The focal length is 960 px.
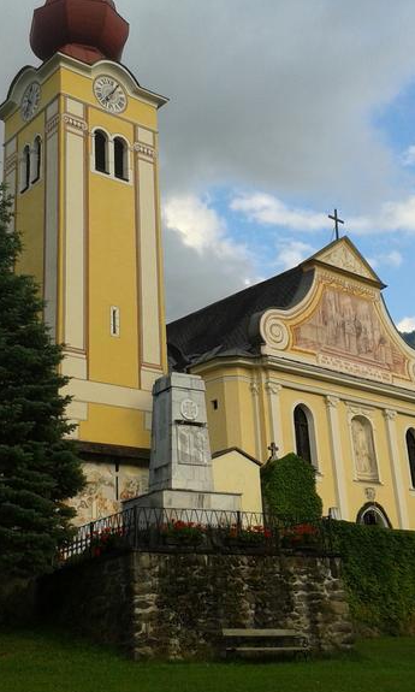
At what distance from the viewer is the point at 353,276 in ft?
132

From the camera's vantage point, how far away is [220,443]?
33964 mm

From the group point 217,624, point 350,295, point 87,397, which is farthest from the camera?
point 350,295

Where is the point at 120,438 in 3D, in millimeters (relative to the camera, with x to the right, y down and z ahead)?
(-2730, 2914, 30367)

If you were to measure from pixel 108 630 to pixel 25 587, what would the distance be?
137 inches

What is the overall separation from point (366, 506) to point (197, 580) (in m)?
18.7

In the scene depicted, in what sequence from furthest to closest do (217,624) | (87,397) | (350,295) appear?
1. (350,295)
2. (87,397)
3. (217,624)

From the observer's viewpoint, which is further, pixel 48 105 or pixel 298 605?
pixel 48 105

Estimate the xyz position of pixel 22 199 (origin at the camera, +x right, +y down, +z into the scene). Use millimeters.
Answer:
(-6897, -5461, 35468)

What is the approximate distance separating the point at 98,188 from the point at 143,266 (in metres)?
3.24

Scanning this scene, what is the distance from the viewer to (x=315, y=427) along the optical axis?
36.2m

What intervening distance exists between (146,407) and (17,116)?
44.5ft

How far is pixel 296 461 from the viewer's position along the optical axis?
109ft

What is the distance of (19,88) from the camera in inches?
1453

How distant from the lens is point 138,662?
690 inches

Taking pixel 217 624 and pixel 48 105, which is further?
pixel 48 105

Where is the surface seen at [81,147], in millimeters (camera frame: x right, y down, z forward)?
(-4521, -7103, 34053)

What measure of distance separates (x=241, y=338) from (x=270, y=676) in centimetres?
2152

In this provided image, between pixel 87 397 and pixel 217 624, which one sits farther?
pixel 87 397

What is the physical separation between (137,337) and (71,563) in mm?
12598

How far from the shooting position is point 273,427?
34.4 metres

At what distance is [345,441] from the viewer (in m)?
37.0

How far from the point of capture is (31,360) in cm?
2025
